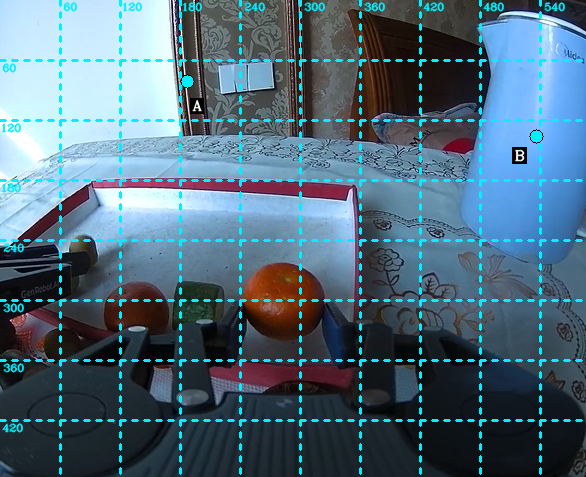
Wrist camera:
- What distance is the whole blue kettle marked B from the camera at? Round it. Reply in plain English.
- The camera is separated from the whole blue kettle marked B by 20 cm.
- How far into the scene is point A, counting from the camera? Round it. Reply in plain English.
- The distance from the camera to point A is 77 cm.
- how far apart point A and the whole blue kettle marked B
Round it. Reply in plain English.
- Point A and the whole blue kettle marked B are 85 cm apart.
